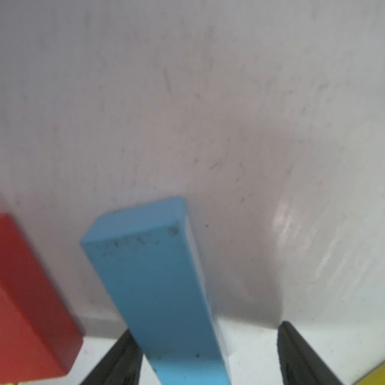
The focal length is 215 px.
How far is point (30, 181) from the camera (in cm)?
6.3
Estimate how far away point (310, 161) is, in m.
0.064
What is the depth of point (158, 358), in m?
0.083
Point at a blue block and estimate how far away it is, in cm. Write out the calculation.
Position in the image: (150, 276)
Endpoints: (119, 313), (205, 289)
Apparent size = √((205 - 119)² + (313 - 289)²) = 89 px
Physical size ≈ 2.9 cm
Depth = focal length × physical size / apparent size = 215 × 2.9 / 89 = 7.0 cm
